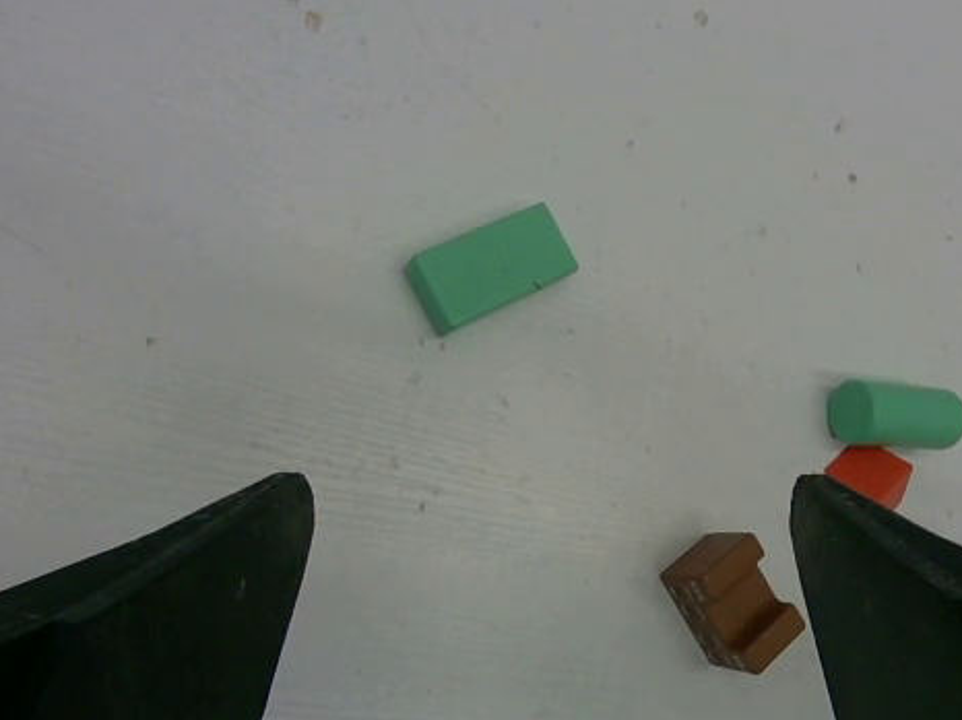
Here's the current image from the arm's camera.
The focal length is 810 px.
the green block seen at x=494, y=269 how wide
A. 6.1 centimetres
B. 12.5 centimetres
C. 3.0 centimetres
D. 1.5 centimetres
C
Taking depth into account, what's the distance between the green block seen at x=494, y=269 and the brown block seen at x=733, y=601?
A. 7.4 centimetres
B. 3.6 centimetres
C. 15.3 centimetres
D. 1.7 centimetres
C
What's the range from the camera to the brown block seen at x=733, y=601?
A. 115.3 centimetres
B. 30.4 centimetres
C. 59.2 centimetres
B
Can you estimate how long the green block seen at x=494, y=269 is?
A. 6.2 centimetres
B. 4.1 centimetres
A
